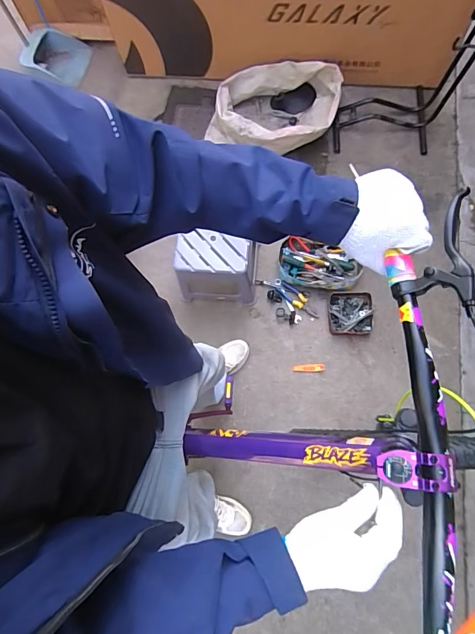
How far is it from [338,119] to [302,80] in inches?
8.86

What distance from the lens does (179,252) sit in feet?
4.243

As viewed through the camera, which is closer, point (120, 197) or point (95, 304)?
point (95, 304)

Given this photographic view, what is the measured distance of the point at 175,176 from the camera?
40.9 cm

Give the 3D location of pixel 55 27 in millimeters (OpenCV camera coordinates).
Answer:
(-856, -1362, 1838)

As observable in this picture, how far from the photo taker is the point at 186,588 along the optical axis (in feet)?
1.324

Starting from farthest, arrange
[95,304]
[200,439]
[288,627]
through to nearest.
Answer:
[288,627] → [200,439] → [95,304]

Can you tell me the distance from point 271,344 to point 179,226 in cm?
101.2

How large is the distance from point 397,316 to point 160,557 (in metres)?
1.213

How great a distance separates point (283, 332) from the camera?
57.09 inches

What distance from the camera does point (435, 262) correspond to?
135.9 cm

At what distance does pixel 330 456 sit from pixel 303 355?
2.743 ft

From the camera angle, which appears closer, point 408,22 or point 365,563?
point 365,563

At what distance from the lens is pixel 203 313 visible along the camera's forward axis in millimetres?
1492

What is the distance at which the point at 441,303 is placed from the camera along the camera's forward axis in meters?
1.412

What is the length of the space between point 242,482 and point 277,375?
378 mm

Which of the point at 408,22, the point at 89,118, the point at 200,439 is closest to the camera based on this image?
the point at 89,118

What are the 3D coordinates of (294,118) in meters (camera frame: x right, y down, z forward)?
(0.248, -0.858, 1.692)

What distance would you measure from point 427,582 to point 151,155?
0.517 m

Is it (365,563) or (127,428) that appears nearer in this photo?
(365,563)

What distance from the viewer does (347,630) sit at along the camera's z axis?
1.168m

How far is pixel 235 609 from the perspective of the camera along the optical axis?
1.341ft

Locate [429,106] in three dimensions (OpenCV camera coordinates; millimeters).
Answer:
(780, -855, 1586)
